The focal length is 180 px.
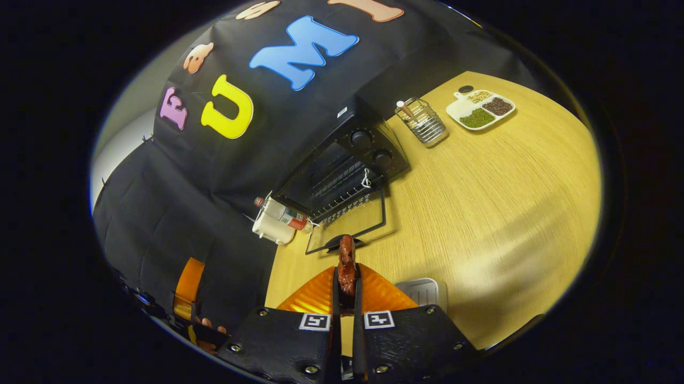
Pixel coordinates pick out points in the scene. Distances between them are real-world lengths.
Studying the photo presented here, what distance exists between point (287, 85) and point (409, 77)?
0.45 m

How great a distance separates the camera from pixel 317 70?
45.5 cm

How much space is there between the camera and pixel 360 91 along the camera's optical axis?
51.2cm

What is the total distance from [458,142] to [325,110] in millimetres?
499

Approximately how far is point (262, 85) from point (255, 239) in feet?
3.88

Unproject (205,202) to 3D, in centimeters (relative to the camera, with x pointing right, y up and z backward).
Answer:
(-103.2, -6.1, -97.5)

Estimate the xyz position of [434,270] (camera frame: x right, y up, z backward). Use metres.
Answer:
(0.132, -0.123, -0.203)

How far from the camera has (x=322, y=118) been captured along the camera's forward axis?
61.4 centimetres

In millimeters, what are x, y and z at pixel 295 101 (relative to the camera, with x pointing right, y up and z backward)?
(-188, 417, -558)

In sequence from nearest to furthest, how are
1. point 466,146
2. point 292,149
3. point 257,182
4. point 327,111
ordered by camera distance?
point 466,146 → point 327,111 → point 292,149 → point 257,182

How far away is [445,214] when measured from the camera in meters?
0.24

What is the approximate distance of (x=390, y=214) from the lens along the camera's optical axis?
34.6 centimetres

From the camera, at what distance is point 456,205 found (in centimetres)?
23.6

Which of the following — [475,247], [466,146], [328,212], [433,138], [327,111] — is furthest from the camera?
[327,111]

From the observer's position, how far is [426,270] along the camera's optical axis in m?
0.21

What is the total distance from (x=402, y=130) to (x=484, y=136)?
285 millimetres

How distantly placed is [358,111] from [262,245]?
1317mm

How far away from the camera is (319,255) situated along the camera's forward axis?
1.484 ft

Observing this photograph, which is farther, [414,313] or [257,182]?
[257,182]

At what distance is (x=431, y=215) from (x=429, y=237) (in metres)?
0.04

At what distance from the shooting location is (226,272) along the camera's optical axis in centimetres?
87.9

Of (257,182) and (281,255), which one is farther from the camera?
(257,182)

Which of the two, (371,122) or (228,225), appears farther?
(228,225)
